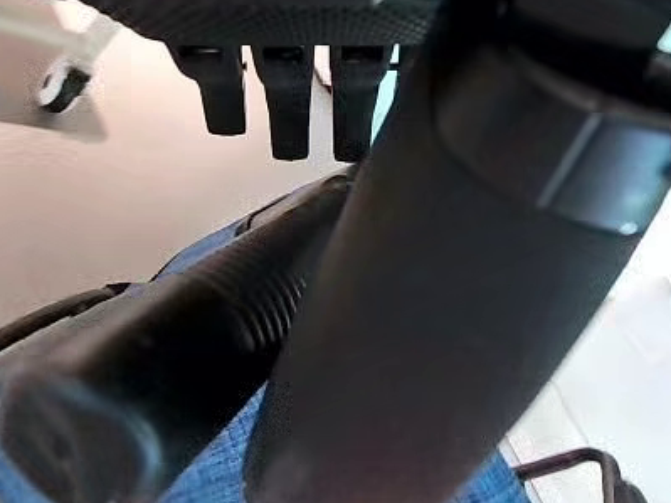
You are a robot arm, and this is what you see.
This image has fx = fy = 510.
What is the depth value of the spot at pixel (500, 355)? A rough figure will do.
6 cm
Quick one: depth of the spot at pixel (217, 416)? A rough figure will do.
8 cm
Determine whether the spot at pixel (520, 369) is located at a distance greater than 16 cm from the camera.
no
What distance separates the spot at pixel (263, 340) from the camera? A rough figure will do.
9 cm
